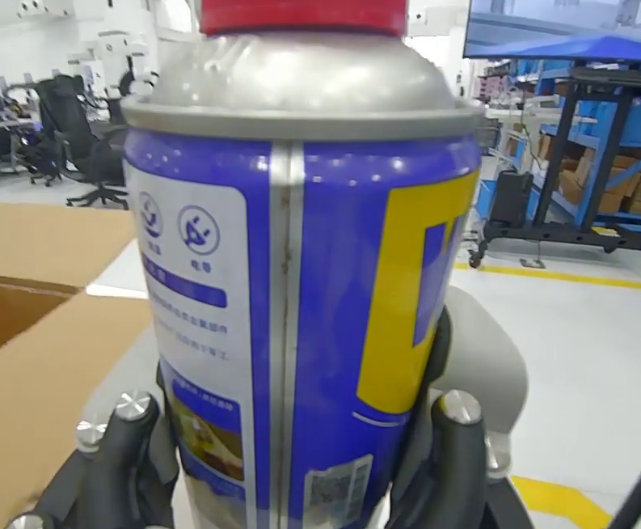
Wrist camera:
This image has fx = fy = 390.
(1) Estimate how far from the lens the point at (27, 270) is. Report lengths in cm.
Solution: 30.7
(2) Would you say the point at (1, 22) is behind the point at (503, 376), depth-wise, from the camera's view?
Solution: Yes
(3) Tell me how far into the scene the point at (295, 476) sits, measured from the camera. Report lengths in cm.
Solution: 7.9
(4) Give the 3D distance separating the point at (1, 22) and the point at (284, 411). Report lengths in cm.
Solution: 795.8
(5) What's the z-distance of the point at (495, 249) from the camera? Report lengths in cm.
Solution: 251.8
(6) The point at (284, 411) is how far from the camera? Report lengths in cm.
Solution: 7.2
